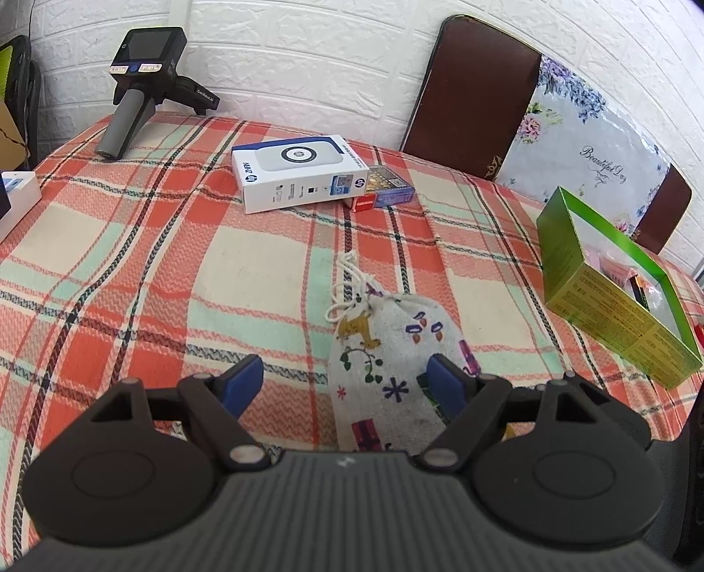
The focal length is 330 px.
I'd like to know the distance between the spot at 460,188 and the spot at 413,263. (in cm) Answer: 21.5
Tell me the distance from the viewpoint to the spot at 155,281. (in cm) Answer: 19.8
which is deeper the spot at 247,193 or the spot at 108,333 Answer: spot at 247,193
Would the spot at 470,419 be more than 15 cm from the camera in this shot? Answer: No.
